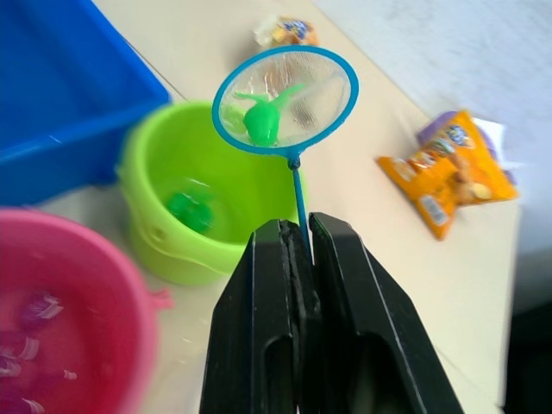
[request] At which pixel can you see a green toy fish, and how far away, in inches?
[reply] [261, 120], 7 inches
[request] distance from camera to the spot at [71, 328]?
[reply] 8 inches
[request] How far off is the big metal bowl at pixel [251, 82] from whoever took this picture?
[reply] I don't see any big metal bowl in this image.
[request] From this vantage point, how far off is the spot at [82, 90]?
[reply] 11 inches
